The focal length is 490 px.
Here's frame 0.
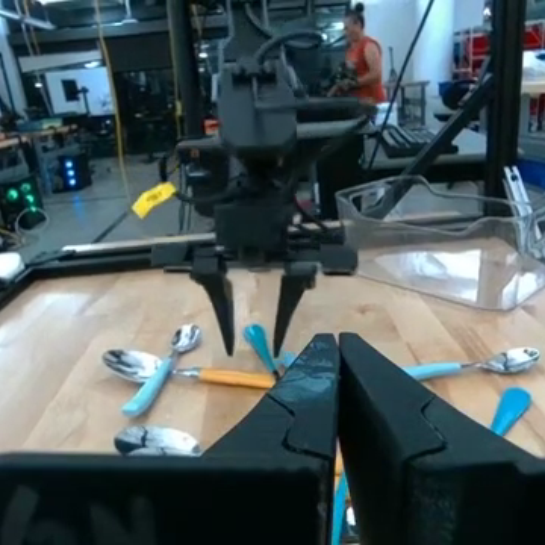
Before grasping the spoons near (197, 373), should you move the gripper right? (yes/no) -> no
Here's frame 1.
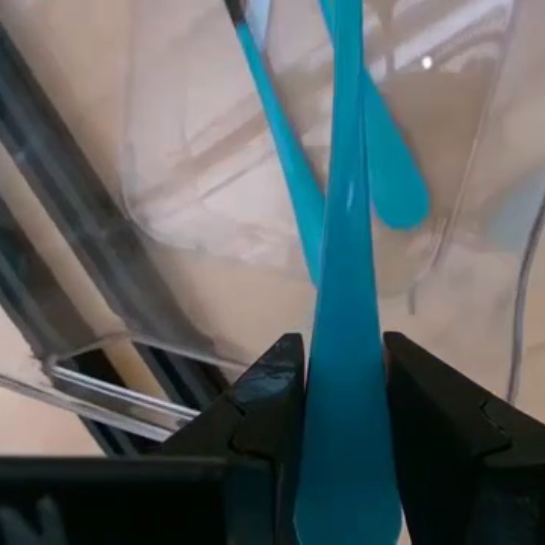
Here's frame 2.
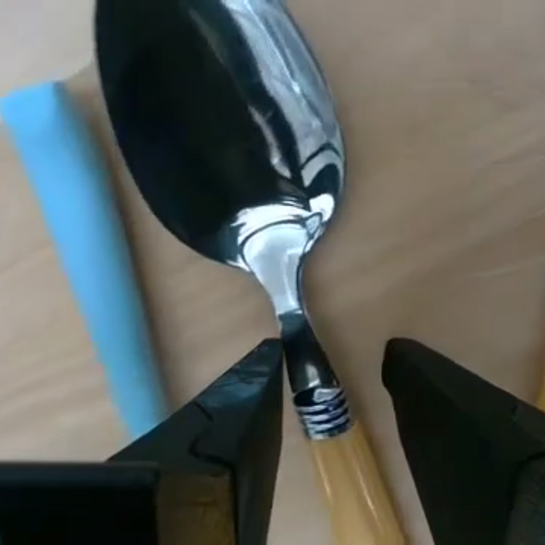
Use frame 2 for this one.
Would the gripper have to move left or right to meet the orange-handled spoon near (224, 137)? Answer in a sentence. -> The answer is left.
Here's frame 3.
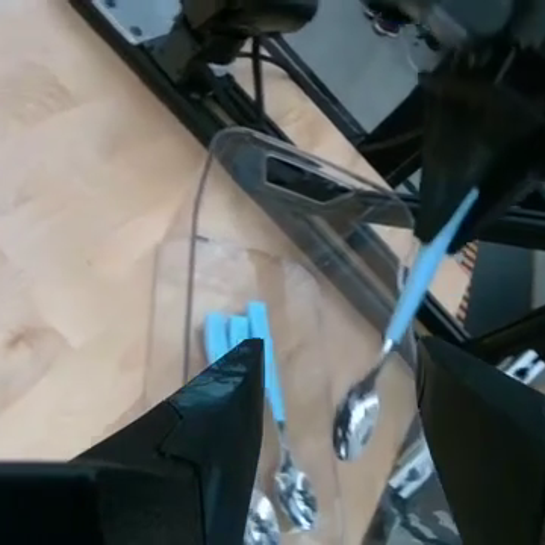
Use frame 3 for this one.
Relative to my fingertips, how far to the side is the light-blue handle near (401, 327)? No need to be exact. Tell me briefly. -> Roughly 5 cm to the right.
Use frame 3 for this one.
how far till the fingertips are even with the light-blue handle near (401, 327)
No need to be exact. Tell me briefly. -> Approximately 14 cm.
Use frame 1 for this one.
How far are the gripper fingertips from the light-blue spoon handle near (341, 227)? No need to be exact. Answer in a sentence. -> The gap is 3 cm.
